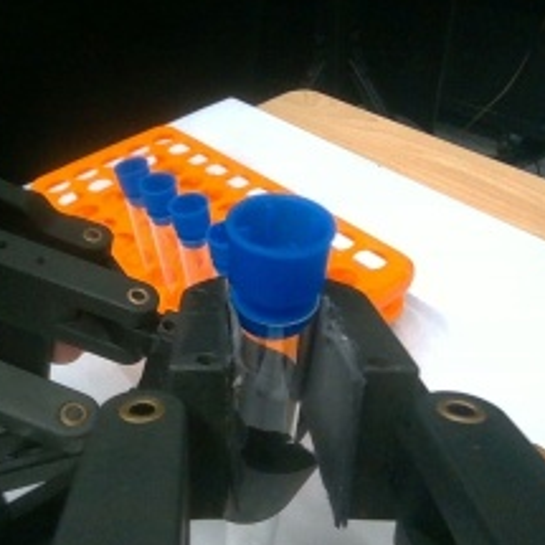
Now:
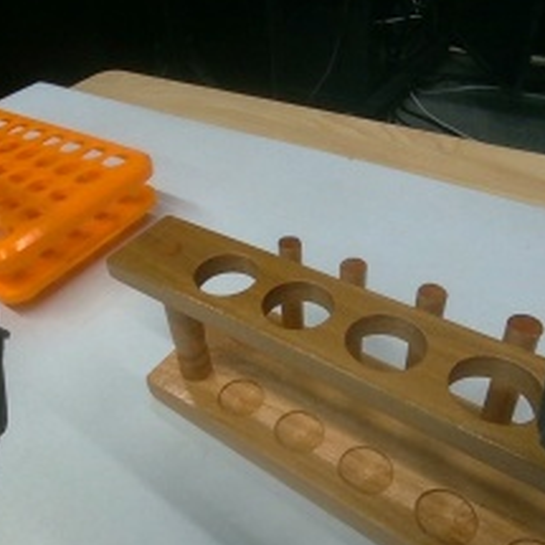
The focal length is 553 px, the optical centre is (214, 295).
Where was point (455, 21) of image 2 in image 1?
out of view
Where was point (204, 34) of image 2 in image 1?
[371, 31]
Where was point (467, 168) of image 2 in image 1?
out of view
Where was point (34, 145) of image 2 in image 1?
hidden
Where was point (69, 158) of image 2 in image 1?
hidden
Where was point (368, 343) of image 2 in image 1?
out of view
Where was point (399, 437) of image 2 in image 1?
out of view
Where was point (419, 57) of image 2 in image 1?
out of view
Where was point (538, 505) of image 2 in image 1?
out of view
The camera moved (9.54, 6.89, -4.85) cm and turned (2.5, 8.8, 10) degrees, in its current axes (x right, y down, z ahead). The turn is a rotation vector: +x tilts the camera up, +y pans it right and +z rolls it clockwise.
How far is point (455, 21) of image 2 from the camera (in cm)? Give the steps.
Same point in image 1: out of view, so can't triangulate
Depth ≈ 184.6 cm
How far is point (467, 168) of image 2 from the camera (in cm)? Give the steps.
Same point in image 1: out of view, so can't triangulate
Depth ≈ 40.7 cm
